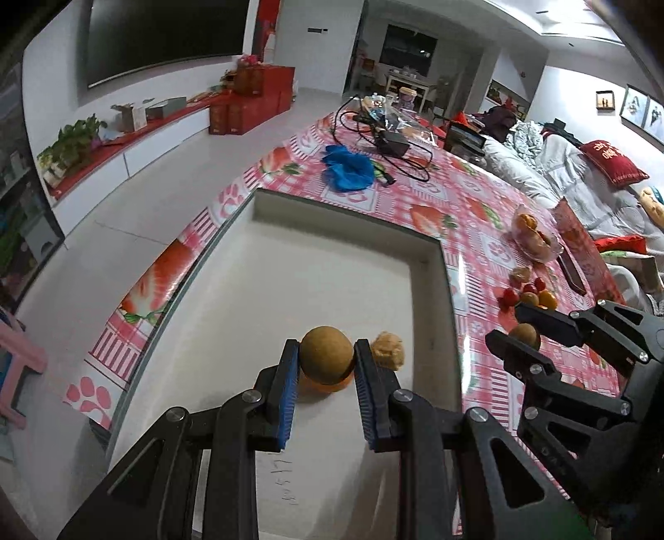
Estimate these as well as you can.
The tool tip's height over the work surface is 6 centimetres.
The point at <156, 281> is 2 centimetres above the work surface.
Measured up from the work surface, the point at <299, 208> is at 2 centimetres.
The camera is 18 centimetres above the work surface.
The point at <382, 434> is 10 centimetres above the work surface.
